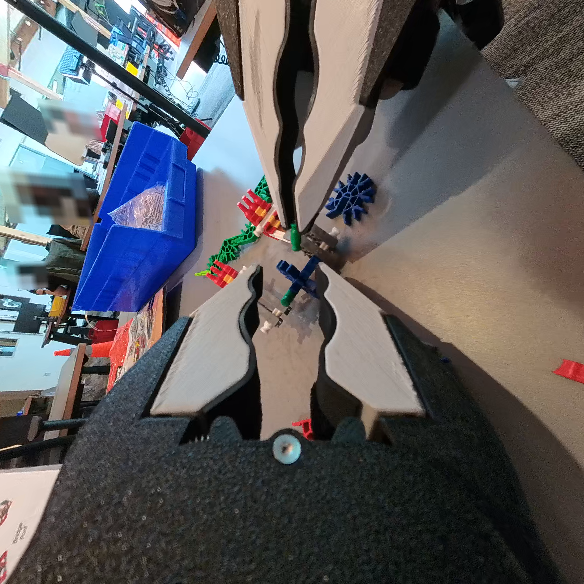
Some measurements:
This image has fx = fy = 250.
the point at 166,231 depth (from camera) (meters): 0.32
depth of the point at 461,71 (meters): 0.14
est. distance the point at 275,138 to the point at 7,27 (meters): 7.57
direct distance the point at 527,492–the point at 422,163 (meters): 0.16
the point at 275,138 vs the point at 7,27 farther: point at 7,27
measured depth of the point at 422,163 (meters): 0.15
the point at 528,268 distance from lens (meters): 0.10
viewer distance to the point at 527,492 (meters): 0.09
